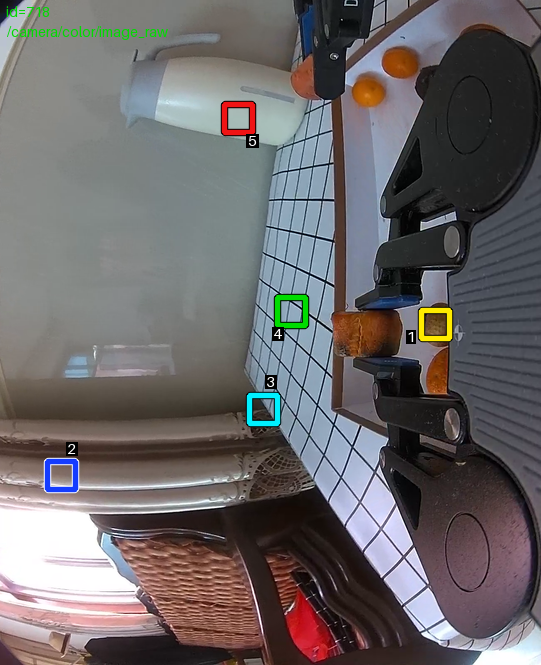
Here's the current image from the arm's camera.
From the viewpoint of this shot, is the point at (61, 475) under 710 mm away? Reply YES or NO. YES
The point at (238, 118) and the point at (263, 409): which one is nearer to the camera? Between the point at (238, 118) and the point at (263, 409), the lens is nearest to the point at (238, 118).
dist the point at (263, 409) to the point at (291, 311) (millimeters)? distance from the point at (263, 409) to the point at (291, 311) is roughly 312 mm
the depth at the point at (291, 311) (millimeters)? The camera sees the point at (291, 311) at a depth of 438 mm.
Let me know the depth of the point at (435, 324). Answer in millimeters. The camera sees the point at (435, 324) at a depth of 186 mm.
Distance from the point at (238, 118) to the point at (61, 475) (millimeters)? The real-world distance between the point at (61, 475) and the point at (238, 118) is approximately 675 mm.
